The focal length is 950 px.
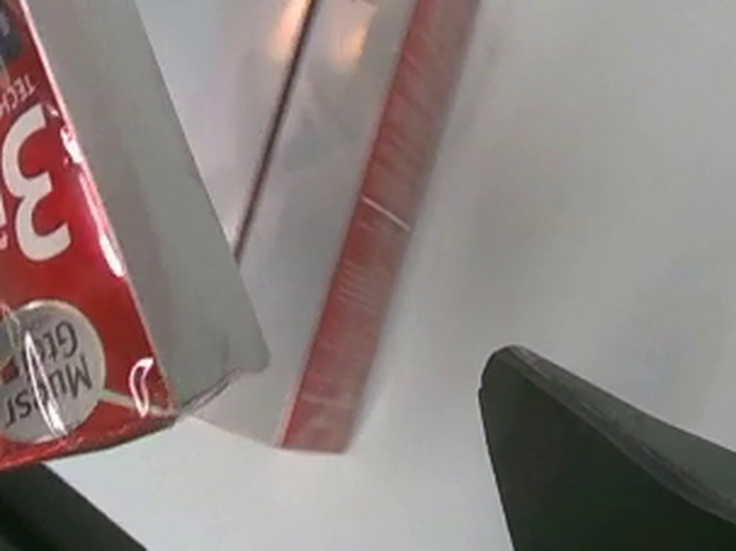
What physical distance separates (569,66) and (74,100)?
10.04 inches

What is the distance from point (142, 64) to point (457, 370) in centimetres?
21.7

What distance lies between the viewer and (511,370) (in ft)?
0.47

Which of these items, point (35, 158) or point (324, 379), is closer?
point (35, 158)

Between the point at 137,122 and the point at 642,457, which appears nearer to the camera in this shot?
the point at 642,457

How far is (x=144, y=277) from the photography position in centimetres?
16.9

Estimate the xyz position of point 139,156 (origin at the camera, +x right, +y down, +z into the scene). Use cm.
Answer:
(-4.4, -2.3, 17.9)

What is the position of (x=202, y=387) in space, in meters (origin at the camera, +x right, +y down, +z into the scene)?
(-0.031, 0.021, 0.175)

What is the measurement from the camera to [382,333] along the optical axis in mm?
387

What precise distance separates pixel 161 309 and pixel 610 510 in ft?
0.30

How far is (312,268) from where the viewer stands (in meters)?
0.34

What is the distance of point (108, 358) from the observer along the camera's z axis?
170 millimetres

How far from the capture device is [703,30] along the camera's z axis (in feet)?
1.20

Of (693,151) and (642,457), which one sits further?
(693,151)

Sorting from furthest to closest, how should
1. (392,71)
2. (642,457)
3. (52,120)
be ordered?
(392,71)
(52,120)
(642,457)

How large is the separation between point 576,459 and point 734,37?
0.934 feet

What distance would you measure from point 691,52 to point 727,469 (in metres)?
0.29

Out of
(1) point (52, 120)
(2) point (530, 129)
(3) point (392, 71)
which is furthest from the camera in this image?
(2) point (530, 129)

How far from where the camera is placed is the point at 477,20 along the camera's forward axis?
400 mm

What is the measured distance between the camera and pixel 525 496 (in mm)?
137

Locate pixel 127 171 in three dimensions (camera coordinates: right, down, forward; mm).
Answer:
(-45, -20, 174)

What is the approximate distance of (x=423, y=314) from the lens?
384mm

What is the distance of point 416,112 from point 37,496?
10.18 inches
